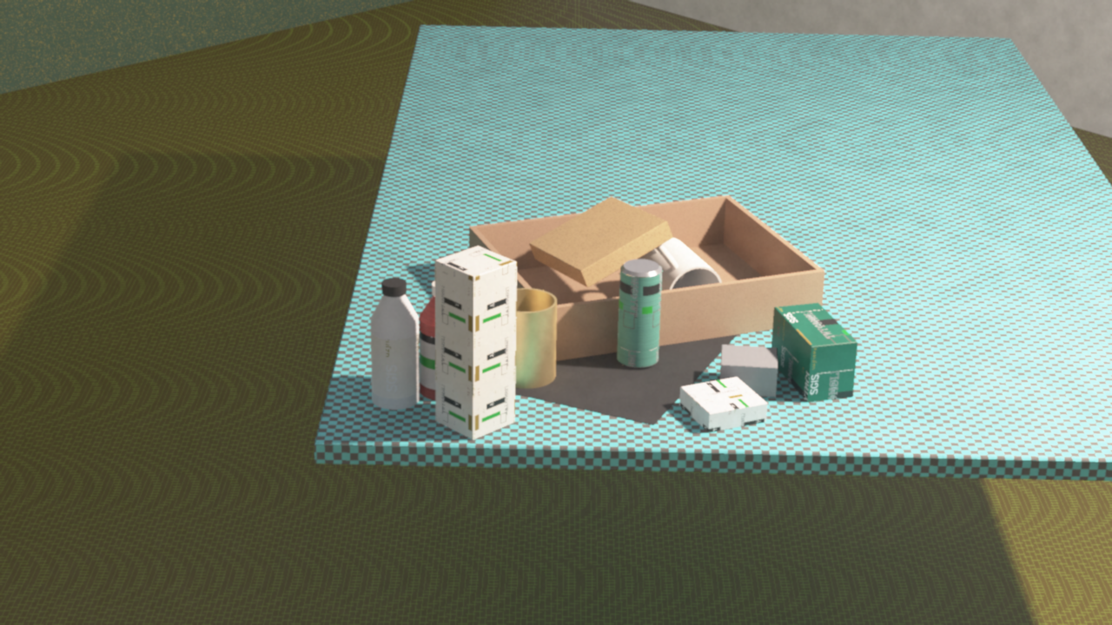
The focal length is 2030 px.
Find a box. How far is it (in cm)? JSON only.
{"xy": [600, 240], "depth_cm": 270.5}
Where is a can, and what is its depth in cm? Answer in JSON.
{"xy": [639, 313], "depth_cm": 256.1}
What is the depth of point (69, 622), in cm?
324.2
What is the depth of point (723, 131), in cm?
346.1
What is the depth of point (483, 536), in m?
3.517
